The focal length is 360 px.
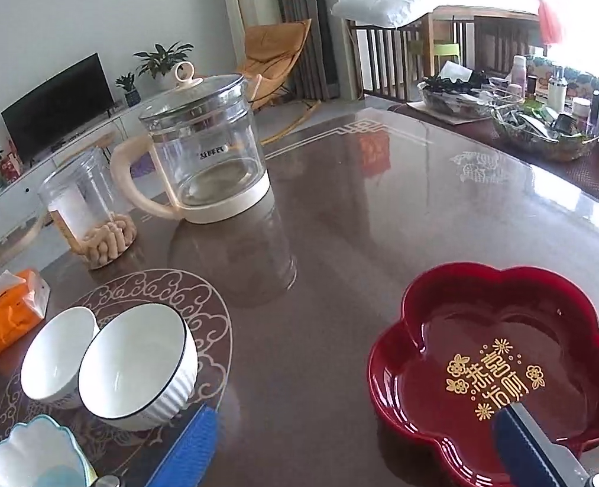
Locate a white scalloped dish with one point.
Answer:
(33, 467)

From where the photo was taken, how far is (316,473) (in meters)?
0.213

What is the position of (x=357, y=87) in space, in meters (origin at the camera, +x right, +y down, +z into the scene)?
(0.365, -1.105, 2.378)

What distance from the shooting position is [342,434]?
0.764ft

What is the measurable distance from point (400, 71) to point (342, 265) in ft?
6.926

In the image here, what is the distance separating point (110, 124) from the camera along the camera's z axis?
236.2 centimetres

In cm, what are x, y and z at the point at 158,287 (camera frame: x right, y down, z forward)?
(-17.4, 4.7, 42.0)

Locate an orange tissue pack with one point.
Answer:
[9, 313]

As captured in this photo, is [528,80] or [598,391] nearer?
[598,391]

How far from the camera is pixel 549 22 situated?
1.725 meters

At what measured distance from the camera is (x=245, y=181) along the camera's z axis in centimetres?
51.1

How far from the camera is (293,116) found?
2.334m

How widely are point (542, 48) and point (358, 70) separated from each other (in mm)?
1528

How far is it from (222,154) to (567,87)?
0.861 metres

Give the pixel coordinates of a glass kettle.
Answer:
(201, 160)

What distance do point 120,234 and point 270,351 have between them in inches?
12.84

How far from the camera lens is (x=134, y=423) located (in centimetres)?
22.3

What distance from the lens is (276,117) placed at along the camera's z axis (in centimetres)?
241.5

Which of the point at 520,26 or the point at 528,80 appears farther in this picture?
the point at 520,26

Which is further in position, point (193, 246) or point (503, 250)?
point (193, 246)
